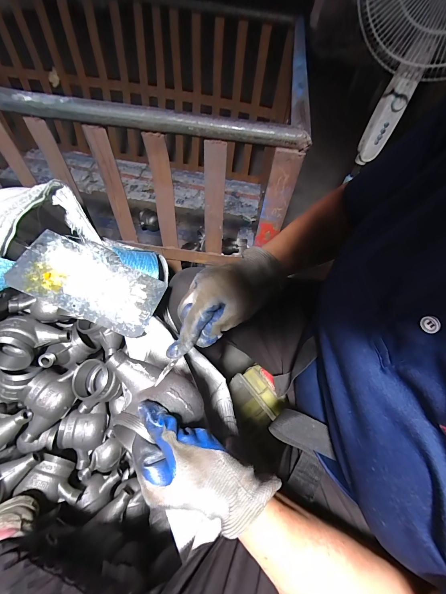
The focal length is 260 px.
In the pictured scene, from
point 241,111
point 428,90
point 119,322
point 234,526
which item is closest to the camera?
point 234,526

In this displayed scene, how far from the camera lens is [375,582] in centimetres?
19.6

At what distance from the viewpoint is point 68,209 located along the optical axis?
0.46 meters

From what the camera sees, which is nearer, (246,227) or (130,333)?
(130,333)

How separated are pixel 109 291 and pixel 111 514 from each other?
404 millimetres

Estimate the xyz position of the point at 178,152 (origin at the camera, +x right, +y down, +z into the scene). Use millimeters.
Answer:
(-249, -803, 1434)

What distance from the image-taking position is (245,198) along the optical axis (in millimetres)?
1381

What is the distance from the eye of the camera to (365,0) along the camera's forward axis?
22.77 inches

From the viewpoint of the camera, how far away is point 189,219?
4.104 feet

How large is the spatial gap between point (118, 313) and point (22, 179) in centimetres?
36.9

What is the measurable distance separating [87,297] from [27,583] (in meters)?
0.35

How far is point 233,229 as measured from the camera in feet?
4.09

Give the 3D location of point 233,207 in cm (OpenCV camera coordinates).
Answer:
(5.3, -46.0, 132.7)

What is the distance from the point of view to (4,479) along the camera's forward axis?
430 mm

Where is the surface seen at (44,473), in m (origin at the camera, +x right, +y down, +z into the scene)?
(-0.330, 0.325, 0.476)

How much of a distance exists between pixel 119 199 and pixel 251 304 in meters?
0.43

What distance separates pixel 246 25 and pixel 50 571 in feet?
5.06

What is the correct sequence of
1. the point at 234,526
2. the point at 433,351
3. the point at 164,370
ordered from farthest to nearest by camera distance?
the point at 164,370 → the point at 234,526 → the point at 433,351

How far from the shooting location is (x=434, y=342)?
0.542 feet

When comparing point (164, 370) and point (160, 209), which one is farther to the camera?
point (160, 209)

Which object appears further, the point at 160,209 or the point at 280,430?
the point at 160,209

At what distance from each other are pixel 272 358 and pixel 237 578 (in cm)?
26.5

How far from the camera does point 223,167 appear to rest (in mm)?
458
